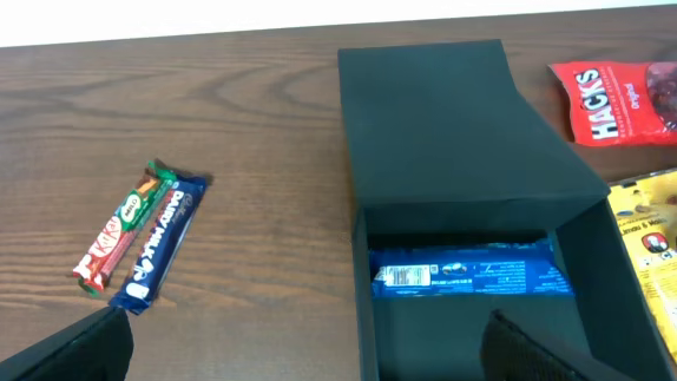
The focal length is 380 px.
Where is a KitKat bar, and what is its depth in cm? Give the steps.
Location: (96, 265)
Opposite edges: (84, 285), (166, 168)
Apparent span = √((166 - 84)² + (285 - 168)²) = 143 px
Actual span ≈ 13.9 cm
Distance = focal length · actual span / apparent span = 380 · 13.9 / 143 = 36.9 cm
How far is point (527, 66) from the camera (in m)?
0.449
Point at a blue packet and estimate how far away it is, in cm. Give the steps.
Location: (494, 269)
Opposite edges: (470, 247), (471, 293)
Apparent span = √((471 - 470)² + (293 - 247)²) = 46 px
Actual span ≈ 3.8 cm
Distance = focal length · actual span / apparent span = 380 · 3.8 / 46 = 31.4 cm
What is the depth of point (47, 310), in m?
0.371
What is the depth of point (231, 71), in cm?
47.8
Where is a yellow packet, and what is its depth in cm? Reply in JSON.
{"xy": [644, 195], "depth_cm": 35.1}
